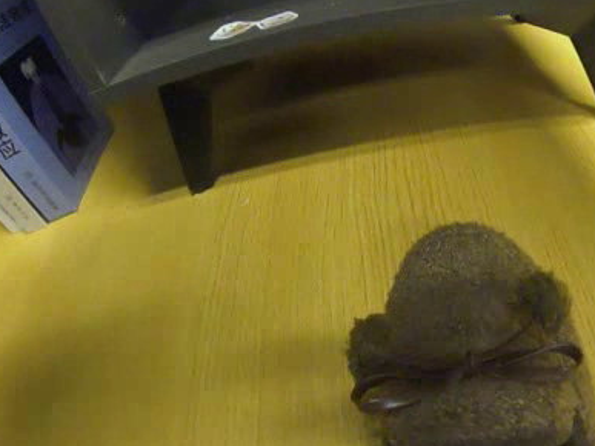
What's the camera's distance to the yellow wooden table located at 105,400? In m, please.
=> Close to 0.268 meters.
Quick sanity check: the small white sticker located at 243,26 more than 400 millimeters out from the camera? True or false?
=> False
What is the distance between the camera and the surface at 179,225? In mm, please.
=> 357 millimeters, roughly.
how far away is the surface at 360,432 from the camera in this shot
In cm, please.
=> Approximately 21.2 centimeters.
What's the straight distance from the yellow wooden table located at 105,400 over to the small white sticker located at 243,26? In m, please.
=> Around 0.271 meters, point to point.
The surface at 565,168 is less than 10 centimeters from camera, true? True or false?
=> False
